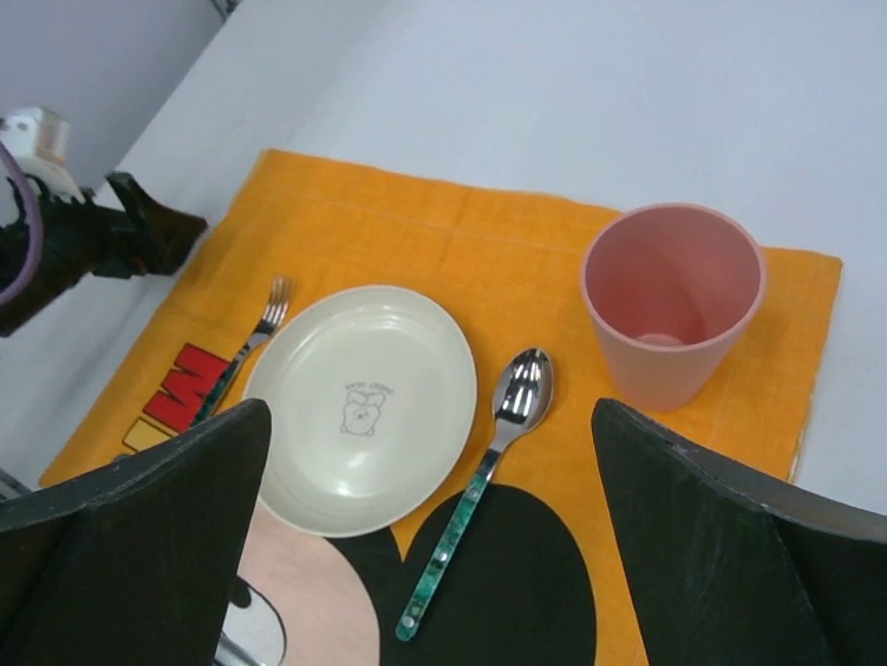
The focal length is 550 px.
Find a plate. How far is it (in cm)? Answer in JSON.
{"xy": [367, 380], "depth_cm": 44.1}
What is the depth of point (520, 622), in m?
0.33
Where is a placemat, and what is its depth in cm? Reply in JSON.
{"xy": [494, 255], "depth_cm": 46.0}
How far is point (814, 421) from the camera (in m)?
0.33
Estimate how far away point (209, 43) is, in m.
0.85
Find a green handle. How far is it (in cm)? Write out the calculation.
Location: (408, 625)
Endpoints: (401, 640), (492, 450)
Size in the image = √((492 − 401)² + (640 − 450)²) = 211 px
Physical size ≈ 13.5 cm
Depth = focal length × physical size ÷ size in the image = 550 × 13.5 ÷ 211 = 35.2 cm
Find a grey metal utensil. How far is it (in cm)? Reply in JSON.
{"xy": [521, 398], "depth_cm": 37.7}
